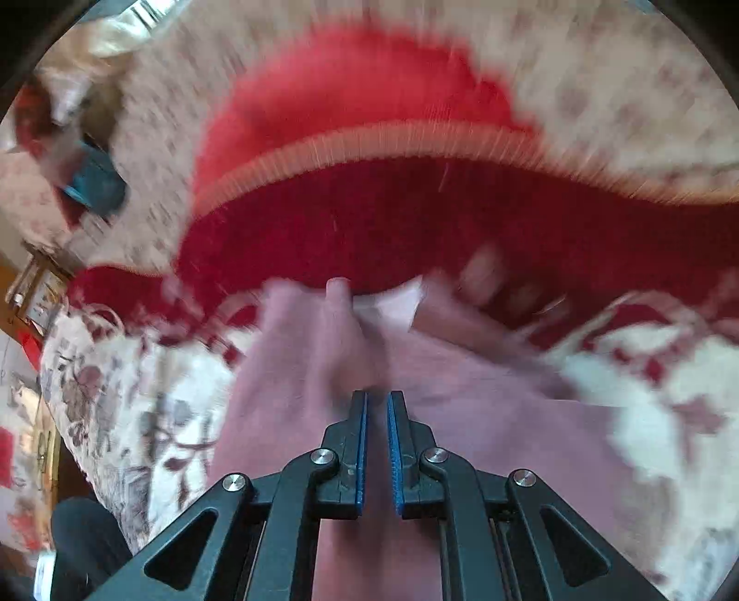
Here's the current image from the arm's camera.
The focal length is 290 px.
(1) does the camera sit more than 29 cm from the garment at column 462, row 416
(yes/no)
Solution: No
(2) I'd like the distance from the camera to point column 512, row 484. Measure in cm.
Solution: About 6.3 cm.
(3) So how far away from us is point column 319, row 193 in this picture in cm?
Solution: Its depth is about 15.1 cm.
(4) what is distance of point column 590, row 261 to the camera
Measure in cm.
Solution: Estimated at 13.8 cm.
